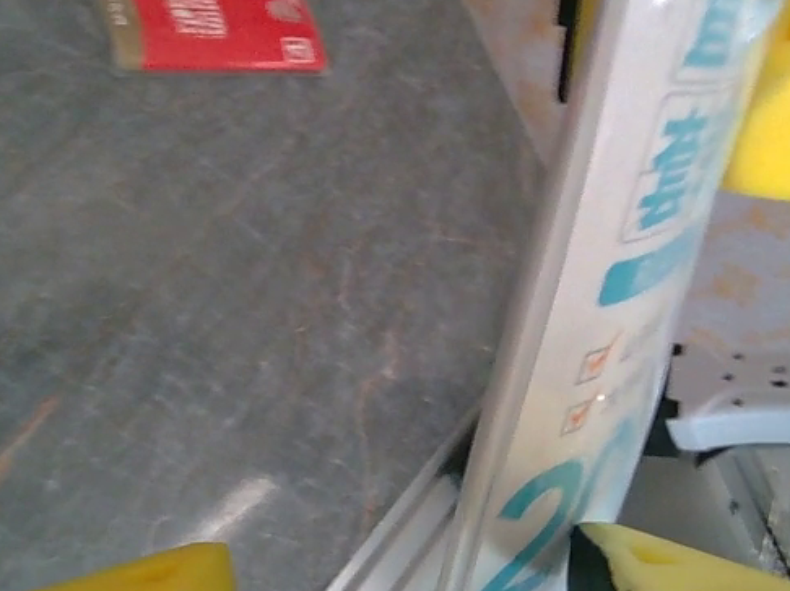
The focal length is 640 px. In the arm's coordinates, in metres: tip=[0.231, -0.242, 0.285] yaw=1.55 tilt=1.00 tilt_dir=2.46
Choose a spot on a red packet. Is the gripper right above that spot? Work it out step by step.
Red packet: pixel (204, 25)
Spot straight below the gripper: (398, 554)
Gap right in the picture ≈ 0.077 m (measured in the arm's xy plane; from this camera angle, the point appears left of the landing spot)
Gap up in the picture ≈ 0.305 m
Picture right, in the arm's axes = (cos(yaw), sin(yaw)) = (cos(1.55), sin(1.55)) = (0.021, 1.000)
Picture up, in the arm's axes = (-sin(yaw), cos(yaw)) = (-1.000, 0.021)
Move = gap right * picture right + gap up * picture up = 0.077 * (0.021, 1.000) + 0.305 * (-1.000, 0.021) = (-0.303, 0.083) m
New position = tip + move = (0.231, -0.242) + (-0.303, 0.083) = (-0.072, -0.159) m
Distance to move = sqrt((-0.303)^2 + 0.083^2) = 0.314 m
Lined up (within 0.02 m)? 0.314 >= 0.02, so no
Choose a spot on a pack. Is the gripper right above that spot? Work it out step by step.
Pack: pixel (610, 301)
Spot straight below the gripper: (398, 554)
Gap right in the picture ≈ -0.006 m (measured in the arm's xy plane; from this camera angle, the point appears right of the landing spot)
Gap up in the picture ≈ 0.028 m
Picture right, in the arm's axes = (cos(yaw), sin(yaw)) = (cos(1.55), sin(1.55)) = (0.021, 1.000)
Picture up, in the arm's axes = (-sin(yaw), cos(yaw)) = (-1.000, 0.021)
Move = gap right * picture right + gap up * picture up = -0.006 * (0.021, 1.000) + 0.028 * (-1.000, 0.021) = (-0.028, -0.005) m
New position = tip + move = (0.231, -0.242) + (-0.028, -0.005) = (0.203, -0.247) m
Distance to move = sqrt((-0.028)^2 + (-0.005)^2) = 0.028 m
Lined up (within 0.02 m)? 0.028 >= 0.02, so no
